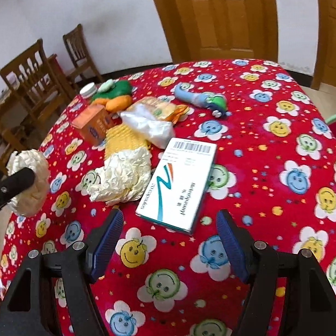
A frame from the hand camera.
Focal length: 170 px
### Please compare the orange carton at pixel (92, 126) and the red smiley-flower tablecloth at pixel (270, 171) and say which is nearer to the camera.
red smiley-flower tablecloth

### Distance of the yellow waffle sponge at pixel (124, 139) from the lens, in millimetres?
212

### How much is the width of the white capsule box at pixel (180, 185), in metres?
0.050

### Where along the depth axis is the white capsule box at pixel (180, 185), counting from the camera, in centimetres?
14.3

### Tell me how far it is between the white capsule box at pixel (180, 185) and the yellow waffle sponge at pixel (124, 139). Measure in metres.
0.110

